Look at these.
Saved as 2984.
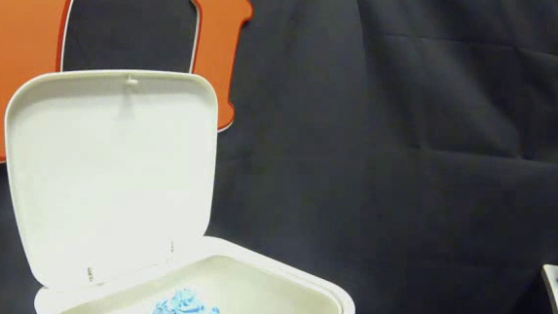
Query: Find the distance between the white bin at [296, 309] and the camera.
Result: 244 millimetres
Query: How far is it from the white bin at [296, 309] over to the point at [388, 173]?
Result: 662 millimetres
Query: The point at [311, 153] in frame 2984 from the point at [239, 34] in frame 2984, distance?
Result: 384 millimetres
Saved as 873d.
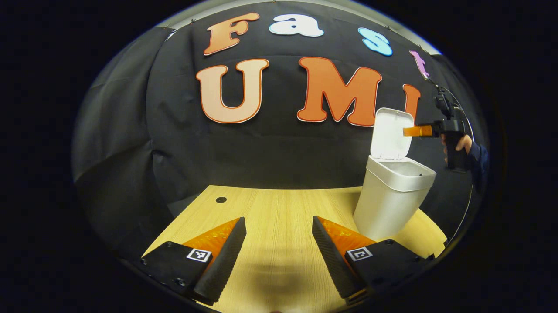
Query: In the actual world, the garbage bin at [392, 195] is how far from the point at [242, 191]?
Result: 611 millimetres
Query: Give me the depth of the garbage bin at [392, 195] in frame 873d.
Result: 254 millimetres
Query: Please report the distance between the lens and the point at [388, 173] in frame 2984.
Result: 833 millimetres
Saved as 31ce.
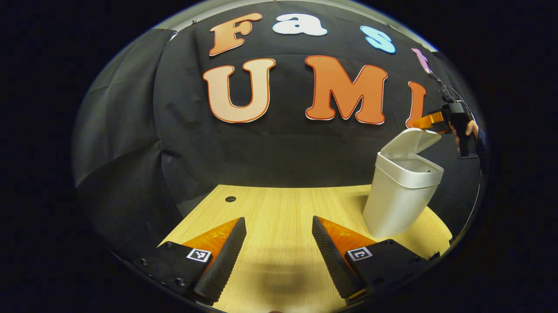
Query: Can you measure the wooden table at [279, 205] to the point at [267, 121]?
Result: 382 millimetres
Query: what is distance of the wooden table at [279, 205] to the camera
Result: 556 millimetres
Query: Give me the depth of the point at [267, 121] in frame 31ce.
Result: 508 millimetres
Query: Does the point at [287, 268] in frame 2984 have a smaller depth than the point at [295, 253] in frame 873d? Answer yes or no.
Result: yes
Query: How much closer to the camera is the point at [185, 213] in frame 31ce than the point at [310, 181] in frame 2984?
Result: 303 millimetres
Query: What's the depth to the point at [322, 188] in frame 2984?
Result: 825 millimetres
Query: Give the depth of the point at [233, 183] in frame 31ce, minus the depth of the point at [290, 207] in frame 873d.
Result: 125 millimetres
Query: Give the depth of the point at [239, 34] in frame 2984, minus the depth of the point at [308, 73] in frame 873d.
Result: 129 millimetres
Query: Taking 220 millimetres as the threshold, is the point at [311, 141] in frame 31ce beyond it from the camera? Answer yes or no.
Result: yes
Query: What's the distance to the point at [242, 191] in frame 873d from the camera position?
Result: 644 millimetres
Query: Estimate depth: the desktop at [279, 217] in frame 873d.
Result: 488 millimetres
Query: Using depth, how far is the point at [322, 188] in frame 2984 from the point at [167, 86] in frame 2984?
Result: 634 millimetres
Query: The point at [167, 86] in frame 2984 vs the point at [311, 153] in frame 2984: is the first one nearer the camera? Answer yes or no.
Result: yes
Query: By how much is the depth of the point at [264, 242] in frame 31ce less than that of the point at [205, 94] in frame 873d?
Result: 75 millimetres
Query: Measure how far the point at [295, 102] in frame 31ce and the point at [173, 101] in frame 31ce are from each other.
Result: 487 millimetres
